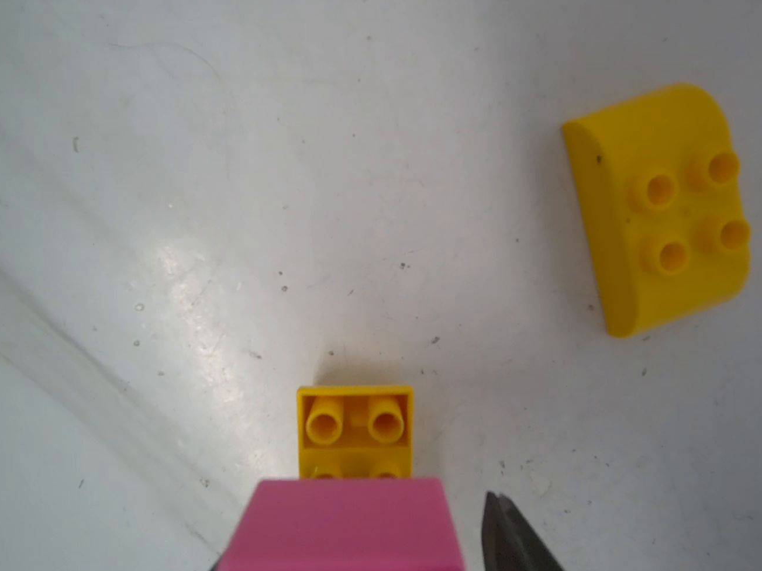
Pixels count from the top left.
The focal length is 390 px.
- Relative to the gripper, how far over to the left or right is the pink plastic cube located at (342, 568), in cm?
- 0.5cm to the left, more or less.
